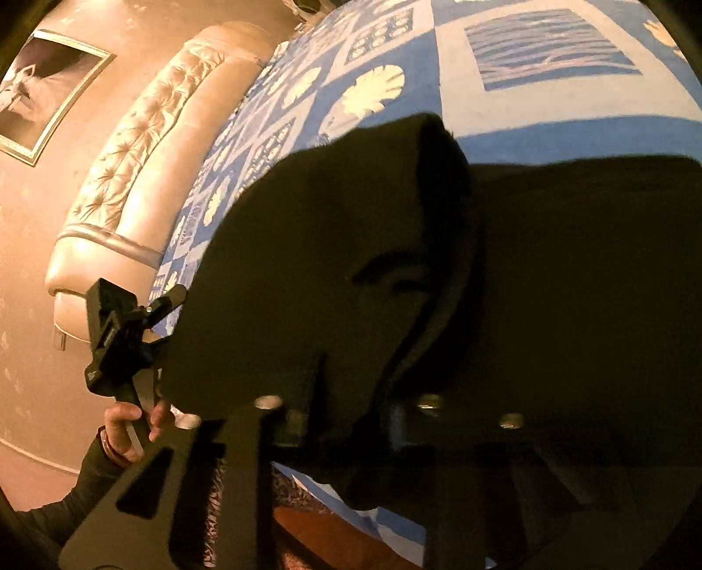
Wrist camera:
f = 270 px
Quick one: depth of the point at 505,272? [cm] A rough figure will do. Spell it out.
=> Eleven centimetres.
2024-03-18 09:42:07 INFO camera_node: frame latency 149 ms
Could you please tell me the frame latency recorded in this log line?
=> 149 ms
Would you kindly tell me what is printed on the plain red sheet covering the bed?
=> The sheet isn't plain red; it's patterned blue and white.
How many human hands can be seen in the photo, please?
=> One hand.
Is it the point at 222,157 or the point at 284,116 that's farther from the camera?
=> The point at 222,157.
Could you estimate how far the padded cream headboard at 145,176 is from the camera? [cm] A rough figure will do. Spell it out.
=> Eighty-four centimetres.
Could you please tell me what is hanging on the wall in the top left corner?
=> It is a framed picture.
